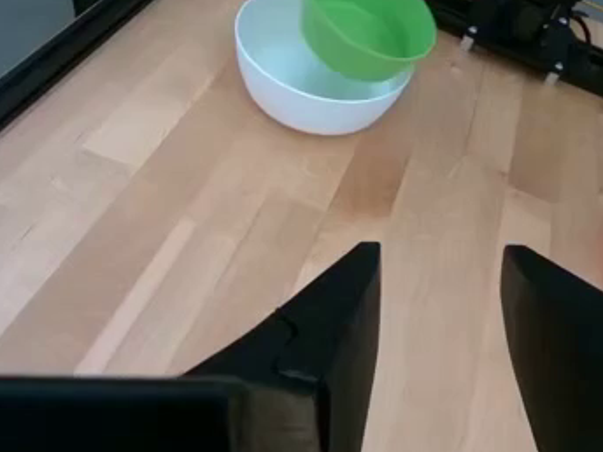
Which gripper-frame move puts the fingers right at the green bowl at pixel 368,28? Report lengths in inches. Answer: left: 1.1 inches, up: 0.0 inches, forward: 16.4 inches
Forward gap along the gripper's pointing direction between gripper tips and the white bowl at pixel 321,102? Report lengths in inches. Answer: about 13.6 inches
